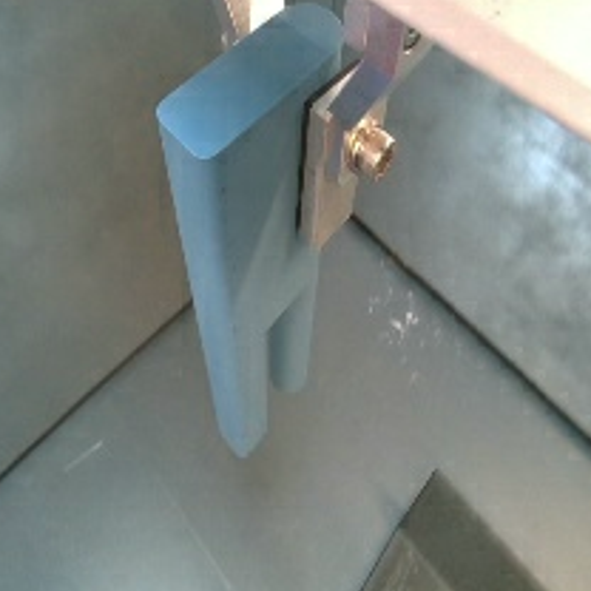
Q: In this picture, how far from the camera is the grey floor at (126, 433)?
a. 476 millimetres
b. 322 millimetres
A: b
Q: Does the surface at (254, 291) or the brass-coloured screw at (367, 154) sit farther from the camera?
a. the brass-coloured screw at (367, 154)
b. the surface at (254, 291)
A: b
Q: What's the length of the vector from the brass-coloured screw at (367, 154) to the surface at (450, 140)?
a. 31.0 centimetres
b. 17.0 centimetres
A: a
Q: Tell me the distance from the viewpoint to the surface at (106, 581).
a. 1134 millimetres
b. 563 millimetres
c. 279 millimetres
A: c
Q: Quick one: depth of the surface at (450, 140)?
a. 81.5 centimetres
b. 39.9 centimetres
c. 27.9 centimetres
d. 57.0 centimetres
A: b
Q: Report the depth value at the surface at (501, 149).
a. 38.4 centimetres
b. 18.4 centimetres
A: a
